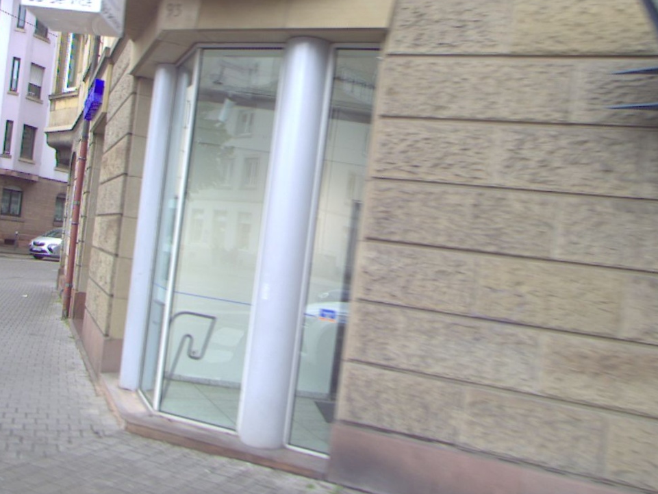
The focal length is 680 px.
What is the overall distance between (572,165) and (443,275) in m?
0.96

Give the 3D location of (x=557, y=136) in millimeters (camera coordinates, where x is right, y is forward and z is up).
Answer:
(1318, 4036, 618)

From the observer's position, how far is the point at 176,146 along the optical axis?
593 cm

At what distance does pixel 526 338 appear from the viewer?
4.05 metres

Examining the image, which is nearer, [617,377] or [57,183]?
[617,377]

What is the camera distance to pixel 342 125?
22.4ft

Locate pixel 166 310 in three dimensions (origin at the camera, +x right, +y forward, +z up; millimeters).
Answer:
(-1255, 5116, -469)

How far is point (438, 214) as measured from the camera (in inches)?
168

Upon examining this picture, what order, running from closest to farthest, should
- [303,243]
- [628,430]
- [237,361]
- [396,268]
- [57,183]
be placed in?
[628,430], [396,268], [303,243], [237,361], [57,183]

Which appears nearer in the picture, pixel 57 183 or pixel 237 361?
pixel 237 361

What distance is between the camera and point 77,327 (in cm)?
1016

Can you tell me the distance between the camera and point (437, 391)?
4.20m

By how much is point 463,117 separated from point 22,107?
36797 millimetres

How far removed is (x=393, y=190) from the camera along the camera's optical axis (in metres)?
4.36

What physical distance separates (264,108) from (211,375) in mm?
2695

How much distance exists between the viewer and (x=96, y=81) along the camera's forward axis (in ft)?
29.2

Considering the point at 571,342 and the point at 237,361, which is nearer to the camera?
the point at 571,342

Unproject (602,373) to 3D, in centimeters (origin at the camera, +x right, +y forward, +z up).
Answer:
(154, 390, -69)

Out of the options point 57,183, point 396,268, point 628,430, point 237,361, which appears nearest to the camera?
point 628,430

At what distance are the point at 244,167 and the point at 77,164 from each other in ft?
26.0

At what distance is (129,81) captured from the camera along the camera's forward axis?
267 inches

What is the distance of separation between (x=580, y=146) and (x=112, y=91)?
6069mm

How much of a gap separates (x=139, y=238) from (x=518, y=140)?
3.40 meters
